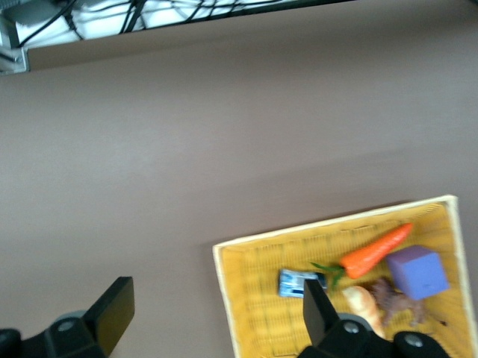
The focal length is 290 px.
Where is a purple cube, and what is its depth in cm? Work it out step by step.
Location: (415, 266)
Edge pixels: (408, 247), (426, 296)
Size in the image = √((426 - 408)² + (296 - 247)²) = 52 px
True size ≈ 8.1 cm
Depth = focal length × true size / size in the image = 290 × 8.1 / 52 = 45.2 cm
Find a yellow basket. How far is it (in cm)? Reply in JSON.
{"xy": [266, 321], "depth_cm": 52.9}
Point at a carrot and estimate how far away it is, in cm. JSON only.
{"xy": [357, 262], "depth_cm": 48.3}
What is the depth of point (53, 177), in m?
0.547
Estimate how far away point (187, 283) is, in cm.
53.9
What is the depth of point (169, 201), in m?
0.536
